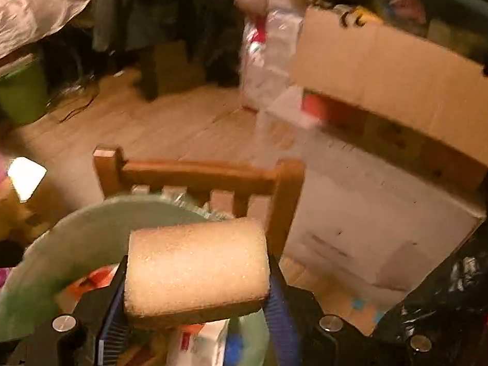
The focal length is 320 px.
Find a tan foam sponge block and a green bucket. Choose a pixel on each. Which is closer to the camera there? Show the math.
Tan foam sponge block: pixel (194, 273), depth ≈ 10.4 cm
Green bucket: pixel (22, 94), depth ≈ 127.1 cm
Depths: 10.4 < 127.1
Closer: tan foam sponge block
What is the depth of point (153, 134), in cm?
130.3
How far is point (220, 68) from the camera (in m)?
1.515
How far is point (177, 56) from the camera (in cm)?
141.5
